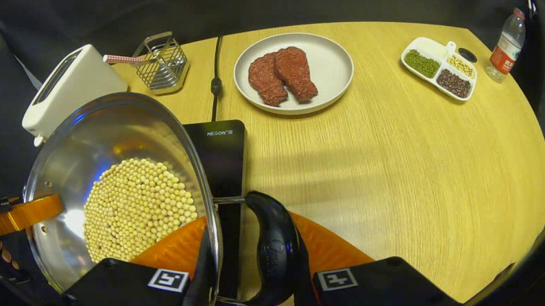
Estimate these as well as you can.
- Tell me the distance from the viewpoint to the spot at pixel column 95, row 42. No need to be exact. Tell me briefly.
- Close to 0.42 metres.
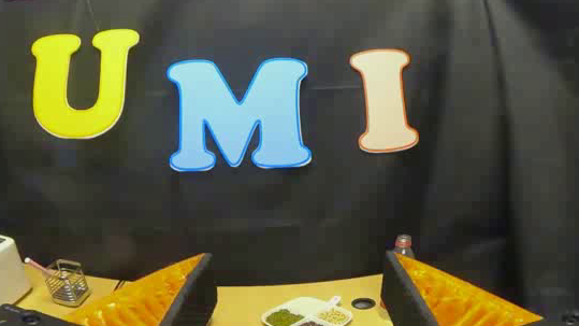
- Tell me the distance from the viewpoint to the spot at pixel column 368, row 230. No need to be exact. Tell me briefly.
- Close to 0.92 metres.
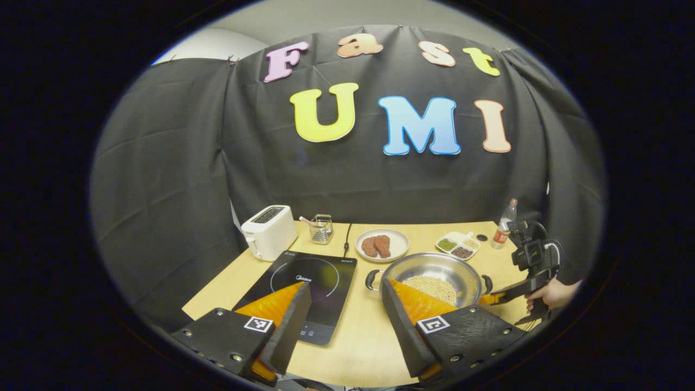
- Tell me the distance from the viewpoint to the spot at pixel column 336, row 191. No need to be exact. Tell me briefly.
- Close to 0.90 metres.
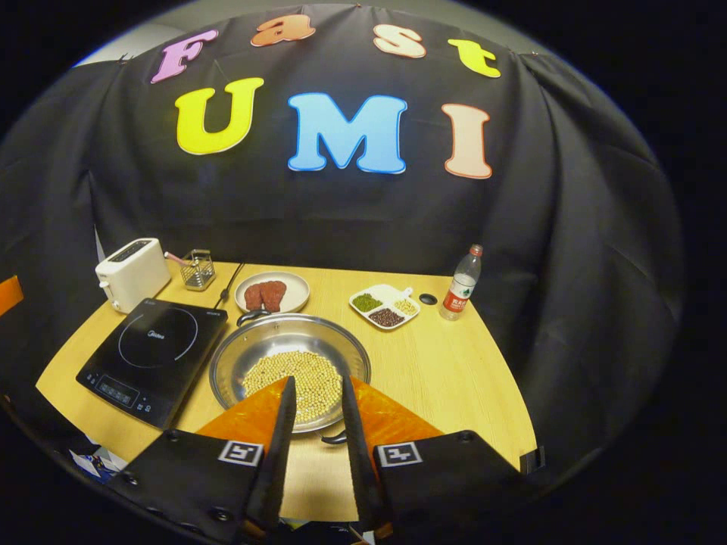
- Tell me the distance from the viewpoint to the spot at pixel column 476, row 334. No need to be exact. Tell me briefly.
- Close to 0.57 metres.
